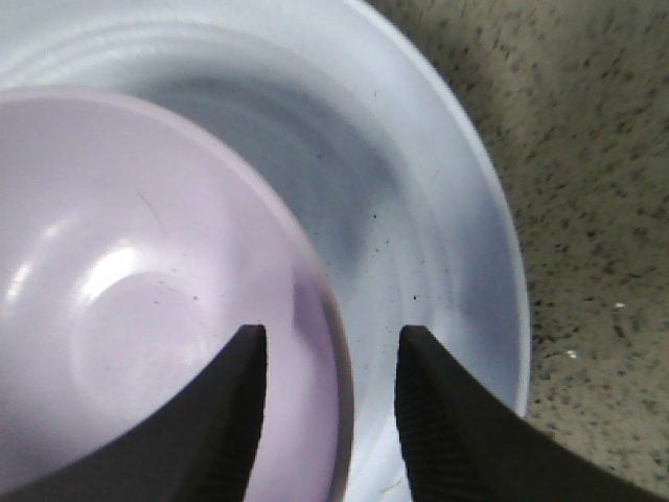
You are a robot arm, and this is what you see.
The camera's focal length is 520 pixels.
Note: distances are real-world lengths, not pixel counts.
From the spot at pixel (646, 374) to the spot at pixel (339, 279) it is 0.094m.
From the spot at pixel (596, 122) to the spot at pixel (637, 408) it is 0.086m.
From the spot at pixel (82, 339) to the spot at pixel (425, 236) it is 0.110m.
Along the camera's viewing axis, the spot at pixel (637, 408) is 0.151m out.
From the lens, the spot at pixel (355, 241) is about 0.158m away.
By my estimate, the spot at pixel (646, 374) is 0.152m from the camera.
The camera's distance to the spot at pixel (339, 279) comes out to 0.158m.
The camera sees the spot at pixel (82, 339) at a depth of 0.162m.
